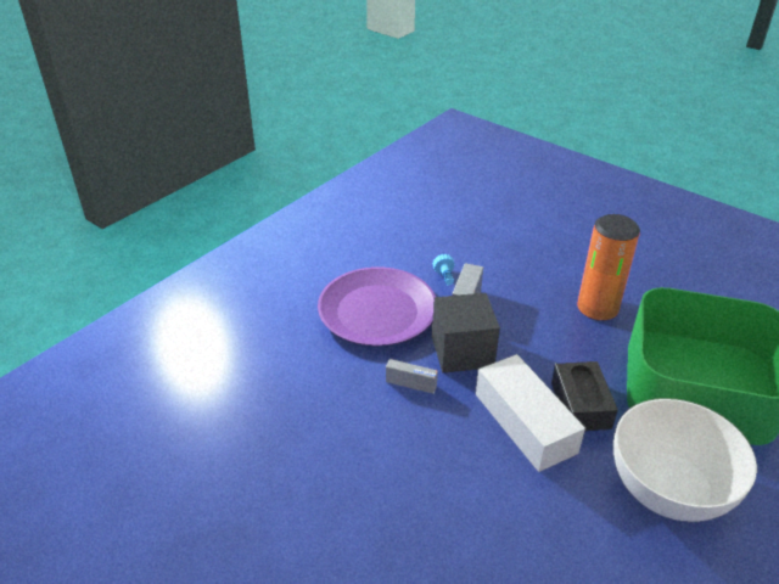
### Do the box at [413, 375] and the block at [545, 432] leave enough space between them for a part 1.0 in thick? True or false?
True

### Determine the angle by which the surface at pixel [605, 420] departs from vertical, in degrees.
0°

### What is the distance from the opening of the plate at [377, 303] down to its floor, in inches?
0.5 in

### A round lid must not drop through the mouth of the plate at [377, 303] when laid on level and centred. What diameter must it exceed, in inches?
5.7 in

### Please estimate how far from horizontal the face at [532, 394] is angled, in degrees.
0°

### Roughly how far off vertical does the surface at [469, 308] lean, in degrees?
90°

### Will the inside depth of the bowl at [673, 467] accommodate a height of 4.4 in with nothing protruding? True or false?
False

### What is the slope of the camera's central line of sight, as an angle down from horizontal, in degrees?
40°

